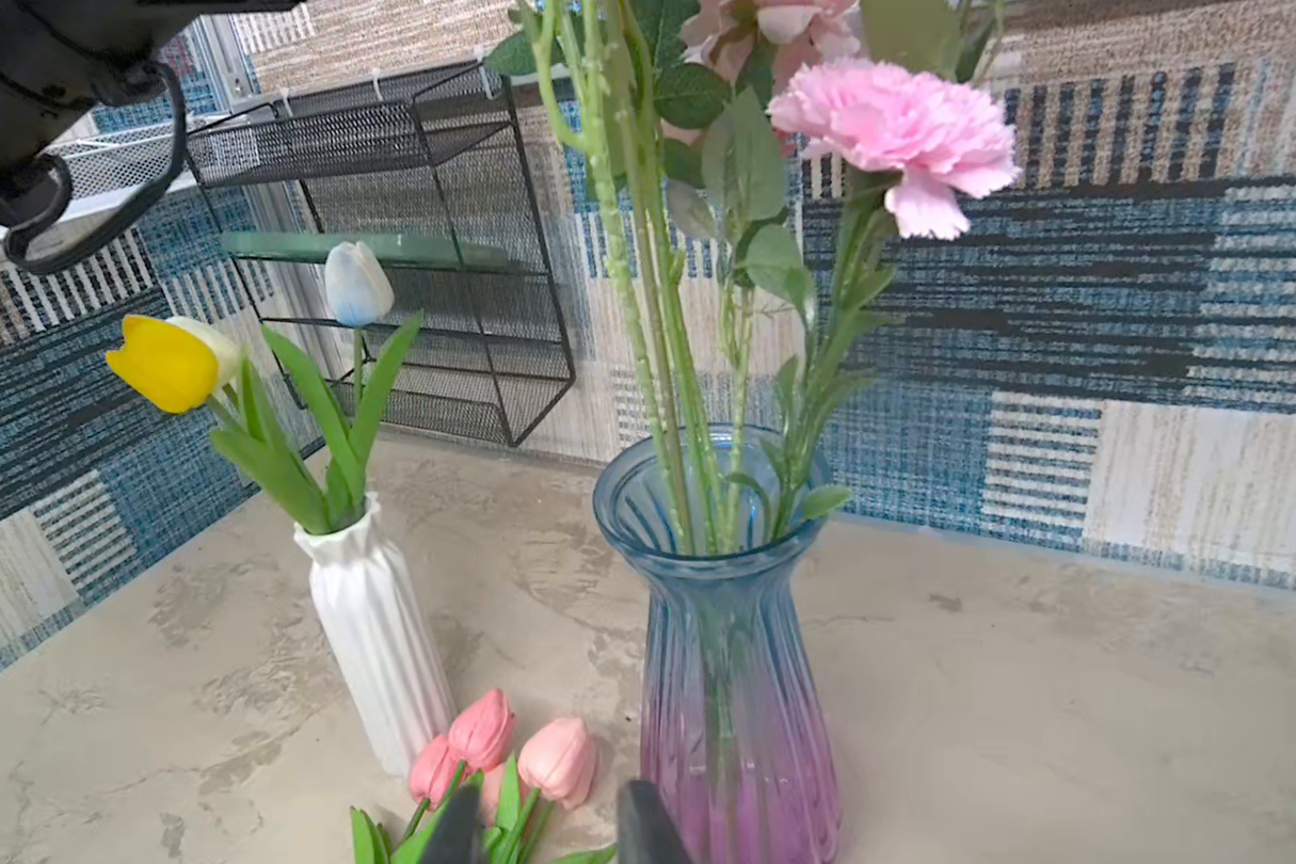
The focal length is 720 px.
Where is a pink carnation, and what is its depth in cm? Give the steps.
Position in the image: (916, 125)
Opposite edges: (827, 64), (981, 197)
Span in pixels = sqrt((981 - 827)^2 + (197 - 64)^2) = 203 px
Real span: about 6.3 cm
Distance = focal length * real span / span in pixels = 720 * 6.3 / 203 = 22.3 cm
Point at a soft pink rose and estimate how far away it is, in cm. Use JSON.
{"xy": [795, 5], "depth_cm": 30.4}
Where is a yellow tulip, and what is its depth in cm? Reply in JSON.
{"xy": [170, 365], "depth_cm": 32.5}
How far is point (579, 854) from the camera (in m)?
0.405
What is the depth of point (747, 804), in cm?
35.4
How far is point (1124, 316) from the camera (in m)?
0.493
